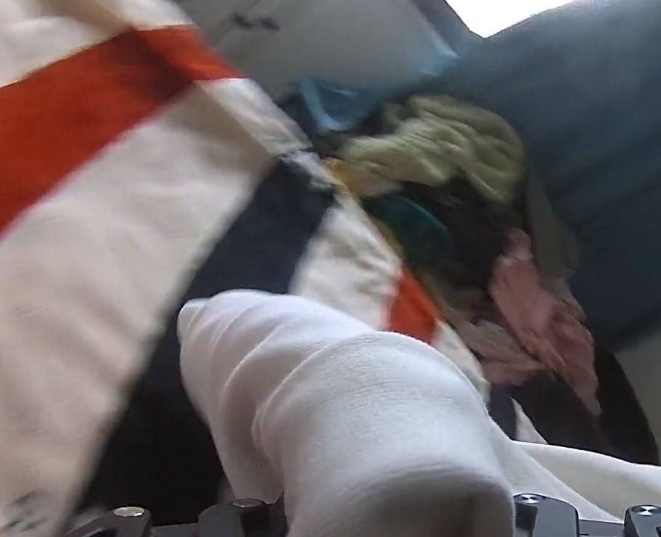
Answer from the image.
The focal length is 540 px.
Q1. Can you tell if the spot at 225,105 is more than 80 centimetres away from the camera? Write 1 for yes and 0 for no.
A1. 0

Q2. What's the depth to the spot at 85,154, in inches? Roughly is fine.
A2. 15

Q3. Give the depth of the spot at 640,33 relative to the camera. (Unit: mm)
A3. 1403

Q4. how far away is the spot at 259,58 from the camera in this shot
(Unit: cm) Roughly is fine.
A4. 159

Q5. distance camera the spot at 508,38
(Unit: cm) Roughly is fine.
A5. 146

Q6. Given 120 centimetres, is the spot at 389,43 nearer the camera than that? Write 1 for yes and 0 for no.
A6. 0

